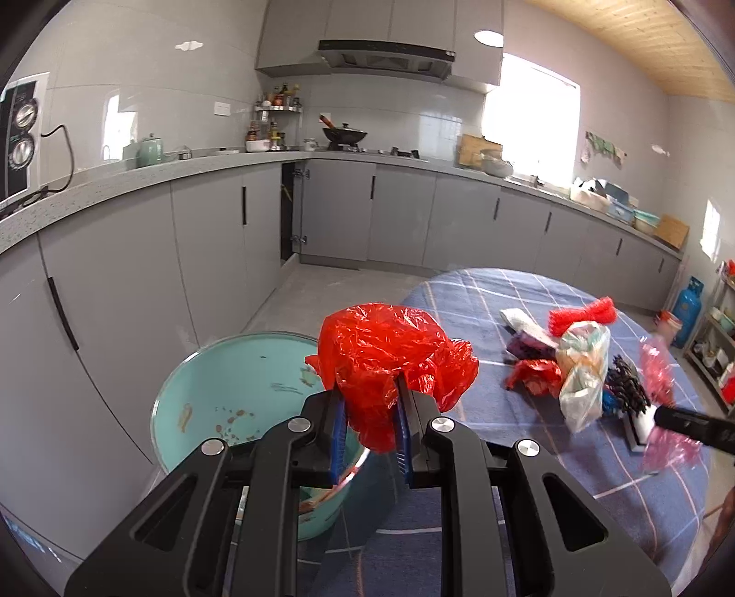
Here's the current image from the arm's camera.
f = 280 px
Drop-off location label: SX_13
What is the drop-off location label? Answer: SX_13
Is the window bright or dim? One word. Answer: Bright
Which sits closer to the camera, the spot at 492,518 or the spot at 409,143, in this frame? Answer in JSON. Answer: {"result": "spot at 492,518"}
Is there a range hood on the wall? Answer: Yes, a dark range hood is mounted below the upper cabinets.
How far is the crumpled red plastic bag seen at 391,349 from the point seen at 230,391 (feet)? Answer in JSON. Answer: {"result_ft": 1.0}
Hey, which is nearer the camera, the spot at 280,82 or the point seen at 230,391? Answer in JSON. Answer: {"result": "point seen at 230,391"}
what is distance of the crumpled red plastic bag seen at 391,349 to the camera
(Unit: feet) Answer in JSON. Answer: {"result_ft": 0.3}
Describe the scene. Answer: A black two-fingered gripper holds a crumpled red plastic bag in a kitchen with grey cabinets. Below it are a teal round container and a table with a blue checked cover, where several bags and other items are piled. A long counter with a wok and other kitchen items runs along the walls.
